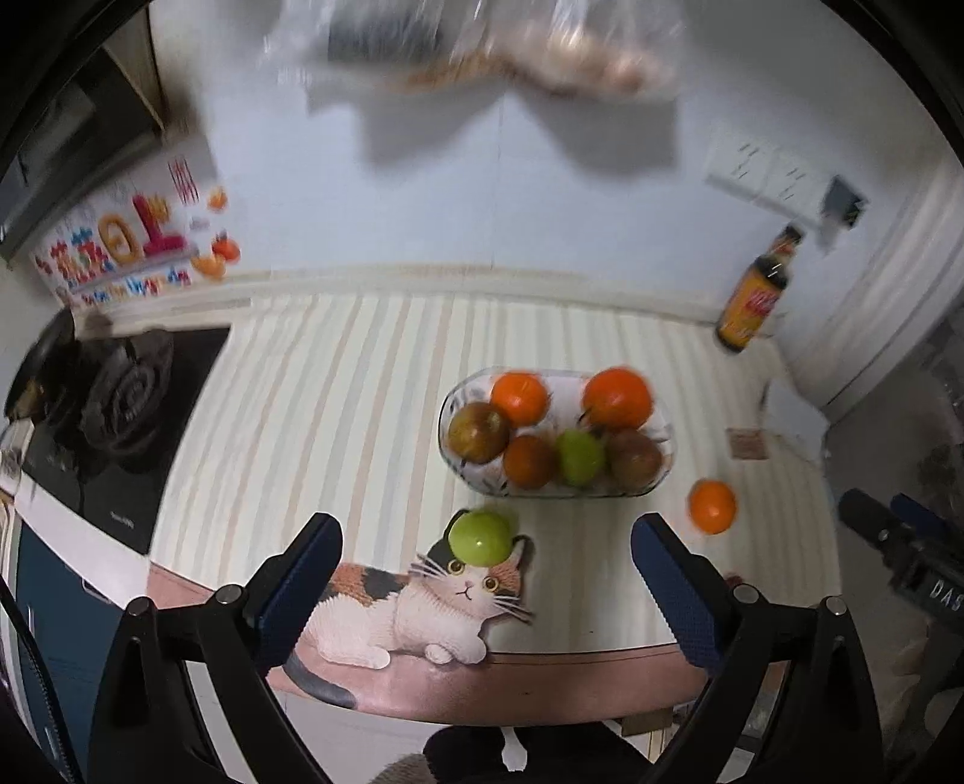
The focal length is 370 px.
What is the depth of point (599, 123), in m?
0.31
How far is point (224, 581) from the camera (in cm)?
31.6
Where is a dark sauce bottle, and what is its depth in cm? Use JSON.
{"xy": [754, 299], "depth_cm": 42.5}
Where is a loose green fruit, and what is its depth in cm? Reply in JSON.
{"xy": [481, 538], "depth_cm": 32.0}
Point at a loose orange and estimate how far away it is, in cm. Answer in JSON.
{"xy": [713, 505], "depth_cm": 34.4}
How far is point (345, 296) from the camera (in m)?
0.55
